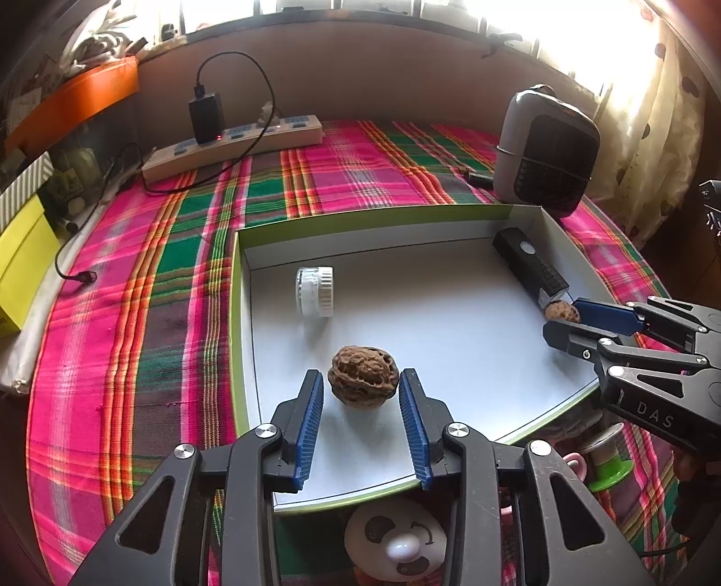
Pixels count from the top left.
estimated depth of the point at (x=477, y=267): 18.7cm
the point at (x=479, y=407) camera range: 12.8cm
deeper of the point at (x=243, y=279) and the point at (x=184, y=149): The point at (x=184, y=149)
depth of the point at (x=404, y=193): 24.5cm
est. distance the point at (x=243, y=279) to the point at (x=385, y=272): 8.9cm
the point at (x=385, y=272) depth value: 17.9cm
